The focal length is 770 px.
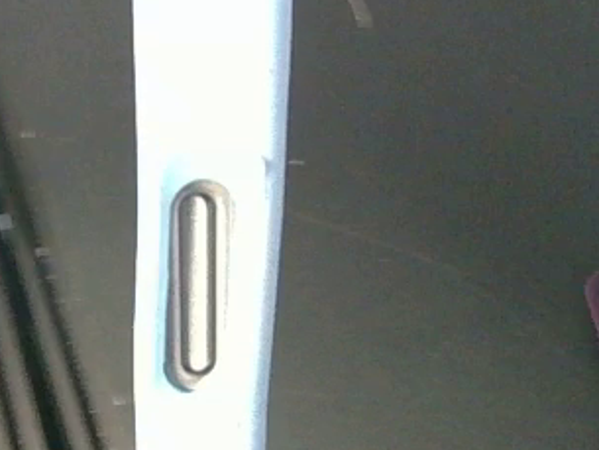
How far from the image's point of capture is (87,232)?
1.409 ft

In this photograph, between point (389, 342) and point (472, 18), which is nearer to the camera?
point (389, 342)

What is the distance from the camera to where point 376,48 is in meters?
0.454

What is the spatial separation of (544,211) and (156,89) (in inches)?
13.38

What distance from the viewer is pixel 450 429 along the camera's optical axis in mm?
338

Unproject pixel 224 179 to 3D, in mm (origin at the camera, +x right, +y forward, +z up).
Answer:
(-7, 68, 4)

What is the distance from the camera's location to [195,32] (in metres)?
0.066

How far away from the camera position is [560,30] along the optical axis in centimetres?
43.3

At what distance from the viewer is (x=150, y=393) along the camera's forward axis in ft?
0.232

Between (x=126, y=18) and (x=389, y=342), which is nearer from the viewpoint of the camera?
(x=389, y=342)

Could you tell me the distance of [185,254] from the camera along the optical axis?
6.8cm

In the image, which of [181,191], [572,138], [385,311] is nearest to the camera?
[181,191]

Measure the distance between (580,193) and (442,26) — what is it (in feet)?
0.424

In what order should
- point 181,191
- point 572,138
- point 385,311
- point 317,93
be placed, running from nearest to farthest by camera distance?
1. point 181,191
2. point 385,311
3. point 572,138
4. point 317,93

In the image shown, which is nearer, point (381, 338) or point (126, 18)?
point (381, 338)

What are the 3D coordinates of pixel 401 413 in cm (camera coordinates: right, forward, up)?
(4.4, 34.5, -8.3)

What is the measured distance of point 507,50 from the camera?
17.07 inches

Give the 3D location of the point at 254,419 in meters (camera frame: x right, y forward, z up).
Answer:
(-0.004, 0.072, -0.018)

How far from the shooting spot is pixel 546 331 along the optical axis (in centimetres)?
35.2

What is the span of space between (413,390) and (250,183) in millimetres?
296

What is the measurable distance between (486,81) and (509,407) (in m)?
0.176

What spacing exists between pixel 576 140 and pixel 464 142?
0.052 m

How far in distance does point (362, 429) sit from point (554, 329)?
9.4 cm
